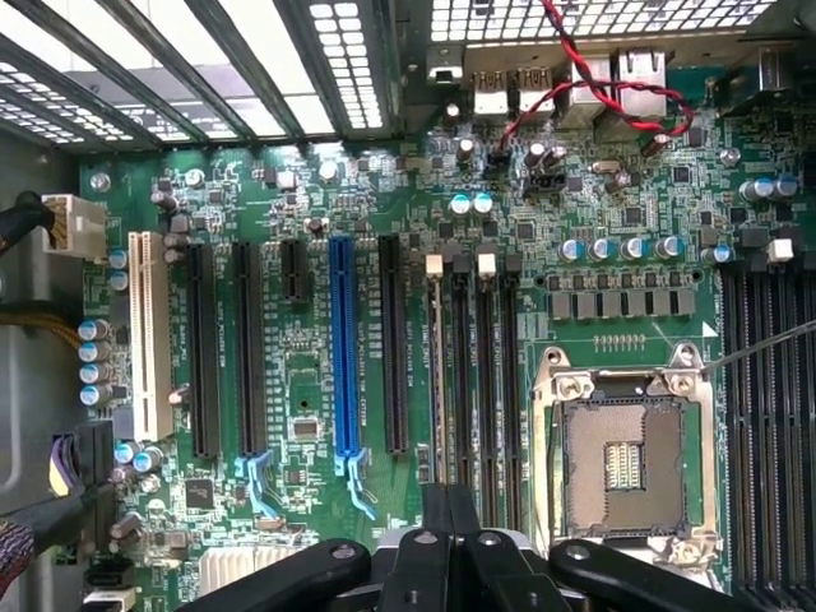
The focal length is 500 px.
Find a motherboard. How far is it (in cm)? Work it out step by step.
Pixel: (335, 328)
Edge pixels: (84, 353), (732, 329)
Span in the image = √((732 - 84)² + (353 - 329)²) = 648 px
Real span ≈ 27.4 cm
Distance = focal length × real span / span in the image = 500 × 27.4 / 648 = 21.1 cm
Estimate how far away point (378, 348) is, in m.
0.216
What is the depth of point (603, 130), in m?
0.203
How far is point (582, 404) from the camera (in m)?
0.212
